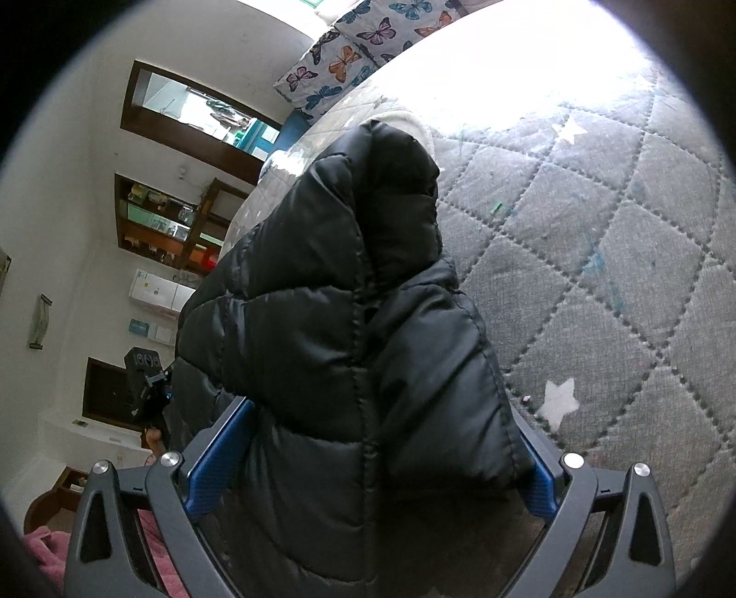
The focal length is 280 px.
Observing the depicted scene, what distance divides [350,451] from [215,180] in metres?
3.28

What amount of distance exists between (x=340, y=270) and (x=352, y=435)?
0.06 m

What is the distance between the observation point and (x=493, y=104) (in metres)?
0.16

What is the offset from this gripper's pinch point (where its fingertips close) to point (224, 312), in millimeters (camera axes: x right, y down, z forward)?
(-79, -37, 7)

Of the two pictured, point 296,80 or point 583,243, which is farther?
point 296,80

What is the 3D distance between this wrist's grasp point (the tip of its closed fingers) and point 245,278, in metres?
0.09

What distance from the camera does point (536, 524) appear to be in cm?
7.8

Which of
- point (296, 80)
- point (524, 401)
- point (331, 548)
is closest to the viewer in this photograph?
point (331, 548)

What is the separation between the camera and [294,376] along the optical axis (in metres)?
0.10

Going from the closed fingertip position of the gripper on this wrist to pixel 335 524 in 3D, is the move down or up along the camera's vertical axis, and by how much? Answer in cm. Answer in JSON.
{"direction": "down", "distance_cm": 4.2}

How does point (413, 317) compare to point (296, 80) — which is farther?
point (296, 80)

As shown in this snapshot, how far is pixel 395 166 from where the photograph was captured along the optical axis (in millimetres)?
106

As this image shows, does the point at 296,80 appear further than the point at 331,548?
Yes

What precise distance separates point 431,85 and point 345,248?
0.959 ft

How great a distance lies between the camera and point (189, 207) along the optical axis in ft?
9.37

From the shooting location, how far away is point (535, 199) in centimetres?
12.7

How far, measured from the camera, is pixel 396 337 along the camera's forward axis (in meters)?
0.10

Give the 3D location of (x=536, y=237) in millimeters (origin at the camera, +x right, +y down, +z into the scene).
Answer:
(87, -40, 124)

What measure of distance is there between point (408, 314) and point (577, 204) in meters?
0.11

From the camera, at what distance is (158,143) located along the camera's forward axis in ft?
6.06

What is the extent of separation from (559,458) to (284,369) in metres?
0.10

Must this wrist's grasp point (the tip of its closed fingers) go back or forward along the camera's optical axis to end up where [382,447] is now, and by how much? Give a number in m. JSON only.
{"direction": "back", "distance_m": 0.040}

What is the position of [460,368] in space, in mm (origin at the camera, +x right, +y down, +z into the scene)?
(30, 18, 87)

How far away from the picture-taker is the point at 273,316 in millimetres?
108

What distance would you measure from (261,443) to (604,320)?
15.8 cm

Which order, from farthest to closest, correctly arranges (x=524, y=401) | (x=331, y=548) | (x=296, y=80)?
(x=296, y=80) → (x=524, y=401) → (x=331, y=548)

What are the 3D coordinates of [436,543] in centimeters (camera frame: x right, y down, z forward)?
(3.2, 10.9, 9.7)
